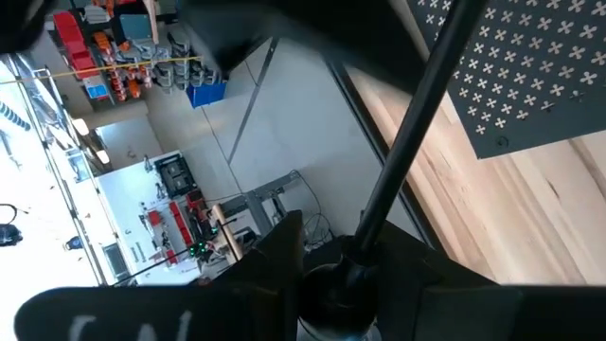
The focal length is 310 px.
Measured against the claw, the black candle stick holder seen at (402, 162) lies right.
